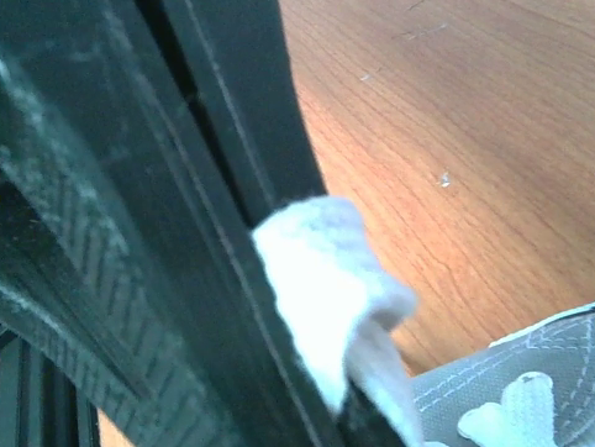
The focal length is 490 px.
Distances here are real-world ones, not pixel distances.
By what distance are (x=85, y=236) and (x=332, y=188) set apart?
215 millimetres

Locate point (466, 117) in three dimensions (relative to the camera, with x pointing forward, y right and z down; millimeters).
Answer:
(226, 78, -49)

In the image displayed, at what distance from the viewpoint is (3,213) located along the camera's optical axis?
61mm

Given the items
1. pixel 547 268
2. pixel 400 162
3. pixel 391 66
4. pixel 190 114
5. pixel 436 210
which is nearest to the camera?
pixel 190 114

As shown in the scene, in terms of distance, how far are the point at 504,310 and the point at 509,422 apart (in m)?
0.07

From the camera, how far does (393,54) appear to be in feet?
0.89

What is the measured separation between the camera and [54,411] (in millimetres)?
262

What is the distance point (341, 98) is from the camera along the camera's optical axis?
274 mm

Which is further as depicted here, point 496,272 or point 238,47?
point 496,272

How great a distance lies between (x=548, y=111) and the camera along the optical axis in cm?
20.6

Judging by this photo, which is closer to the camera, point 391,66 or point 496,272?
point 496,272

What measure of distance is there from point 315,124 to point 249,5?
235 mm

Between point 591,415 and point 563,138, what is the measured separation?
12.5 cm

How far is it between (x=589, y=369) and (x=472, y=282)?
0.07m

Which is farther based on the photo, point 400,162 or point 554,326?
point 400,162

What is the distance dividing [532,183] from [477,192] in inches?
0.83

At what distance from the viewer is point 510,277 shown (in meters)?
0.18

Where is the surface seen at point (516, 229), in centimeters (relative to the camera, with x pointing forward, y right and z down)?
(18.7, 8.3, 0.2)

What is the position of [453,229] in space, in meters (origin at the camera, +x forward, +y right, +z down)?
(0.200, 0.064, 0.002)

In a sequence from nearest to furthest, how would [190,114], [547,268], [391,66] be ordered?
[190,114]
[547,268]
[391,66]

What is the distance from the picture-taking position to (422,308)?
0.621ft

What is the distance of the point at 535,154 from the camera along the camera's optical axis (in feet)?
0.65

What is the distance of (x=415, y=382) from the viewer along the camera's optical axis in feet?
0.46
